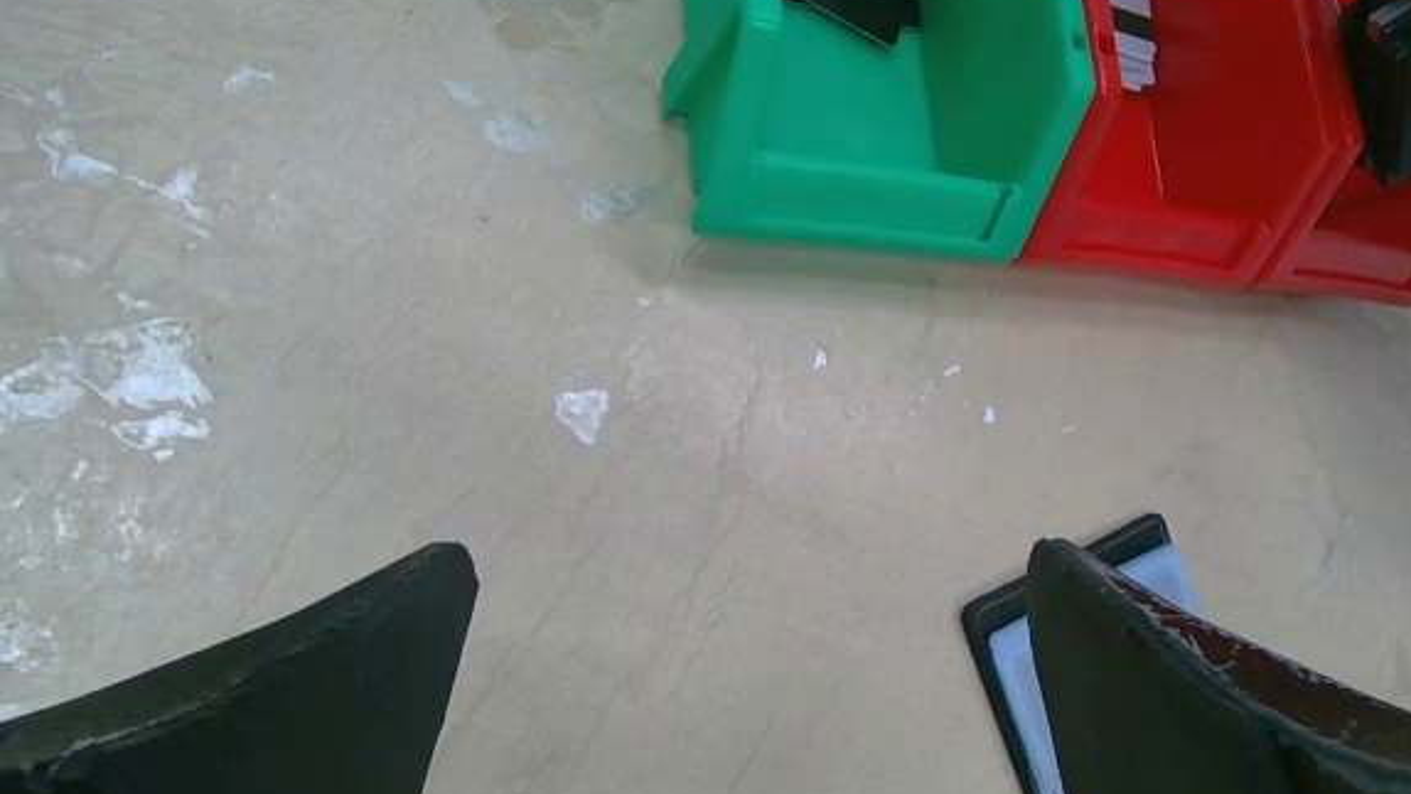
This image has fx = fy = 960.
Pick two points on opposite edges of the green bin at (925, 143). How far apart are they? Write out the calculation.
Real size ≈ 12.7 cm
Edge pixels: (687, 34), (1085, 34)
Apparent size = 1085 − 687 = 398 px
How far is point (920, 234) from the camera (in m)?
0.320
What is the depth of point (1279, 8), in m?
0.367
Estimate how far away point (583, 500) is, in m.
0.285
